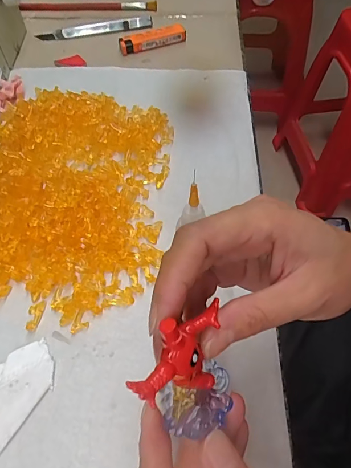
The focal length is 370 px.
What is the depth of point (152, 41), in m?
0.430
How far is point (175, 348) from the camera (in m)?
0.125
